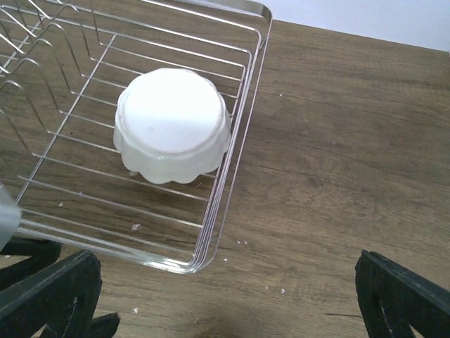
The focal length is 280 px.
Is the width of the white scalloped dish at (172, 135) above 5 cm? Answer yes or no. -> yes
What distance is the white scalloped dish at (172, 135) from the camera at? Use cm. Roughly is fine. -> 28 cm
